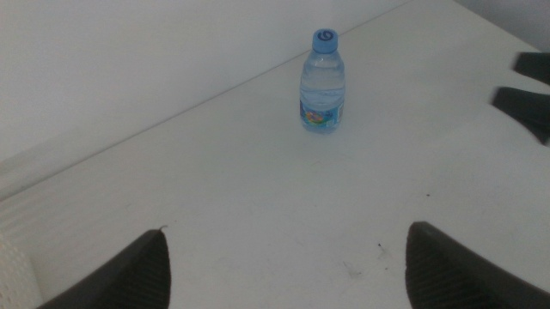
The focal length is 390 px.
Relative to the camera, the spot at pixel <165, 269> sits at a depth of eleven centimetres.
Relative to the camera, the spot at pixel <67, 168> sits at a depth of sixty-one centimetres.
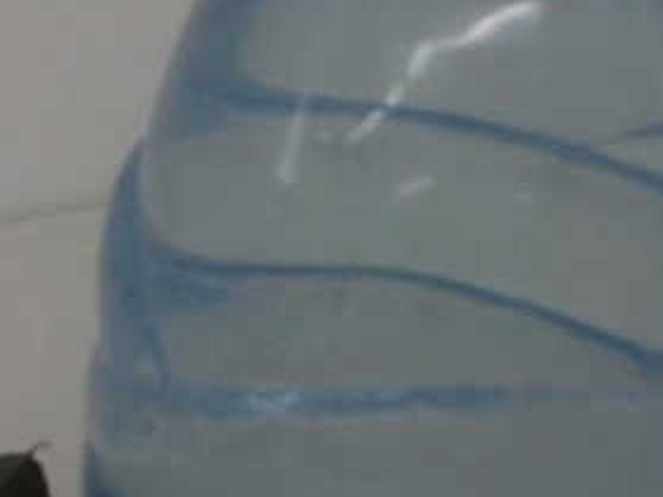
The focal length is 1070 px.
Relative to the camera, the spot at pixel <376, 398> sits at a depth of twenty-five centimetres.
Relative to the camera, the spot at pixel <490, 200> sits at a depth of thirty-two centimetres.
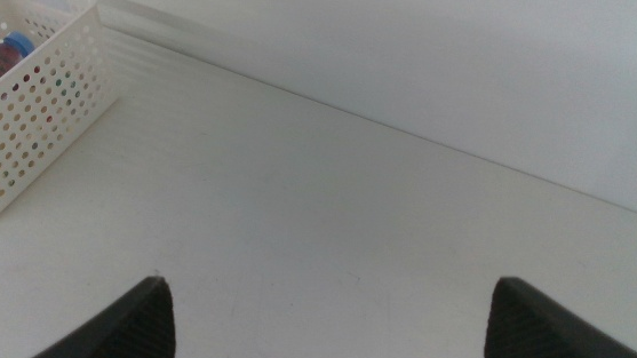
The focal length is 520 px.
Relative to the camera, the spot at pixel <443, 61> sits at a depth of fifty-six centimetres.
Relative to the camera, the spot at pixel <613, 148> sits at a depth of fifty-four centimetres.
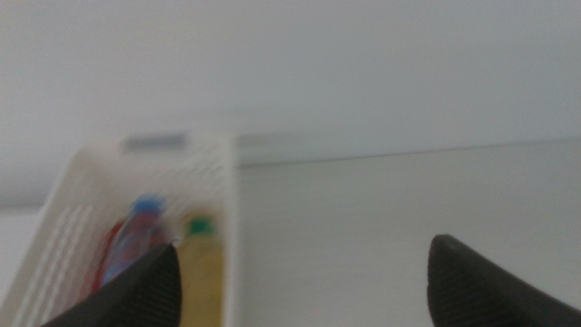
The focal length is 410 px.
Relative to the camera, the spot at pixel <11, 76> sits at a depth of forty-nine centimetres.
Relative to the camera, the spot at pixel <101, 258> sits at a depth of fifty centimetres.
